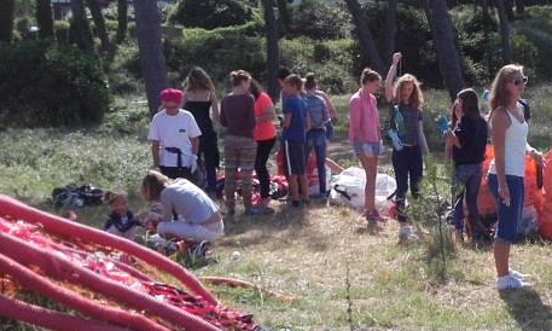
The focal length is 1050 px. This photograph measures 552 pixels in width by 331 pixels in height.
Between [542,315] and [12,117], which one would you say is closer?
[542,315]

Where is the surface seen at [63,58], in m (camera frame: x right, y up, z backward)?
(-4.30, 2.17, -21.72)

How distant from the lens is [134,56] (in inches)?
1261

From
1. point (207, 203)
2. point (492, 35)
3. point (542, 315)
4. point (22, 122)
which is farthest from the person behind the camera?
point (492, 35)

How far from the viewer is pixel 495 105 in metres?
7.15

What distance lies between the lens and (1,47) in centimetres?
2235

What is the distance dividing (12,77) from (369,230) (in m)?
13.5

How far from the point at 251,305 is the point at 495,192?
198 centimetres

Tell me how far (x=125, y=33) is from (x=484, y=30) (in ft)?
41.1

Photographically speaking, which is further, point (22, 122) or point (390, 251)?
point (22, 122)

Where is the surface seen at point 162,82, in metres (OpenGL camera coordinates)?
(-1.53, 1.12, -14.37)

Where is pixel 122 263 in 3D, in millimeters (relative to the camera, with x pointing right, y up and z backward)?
(-914, -589, -6371)

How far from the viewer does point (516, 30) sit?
37.7 m

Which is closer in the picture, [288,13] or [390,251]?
[390,251]

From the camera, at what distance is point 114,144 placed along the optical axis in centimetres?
1738

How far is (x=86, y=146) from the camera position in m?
16.9

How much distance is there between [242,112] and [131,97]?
1685 cm

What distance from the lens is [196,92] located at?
35.7ft

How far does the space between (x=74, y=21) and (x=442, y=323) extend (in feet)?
86.9

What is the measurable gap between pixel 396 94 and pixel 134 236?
2.71 meters

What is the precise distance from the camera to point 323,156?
11.9m

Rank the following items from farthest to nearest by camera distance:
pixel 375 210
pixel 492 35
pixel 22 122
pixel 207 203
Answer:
pixel 492 35 > pixel 22 122 > pixel 375 210 > pixel 207 203

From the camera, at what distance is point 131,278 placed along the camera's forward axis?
6.07m
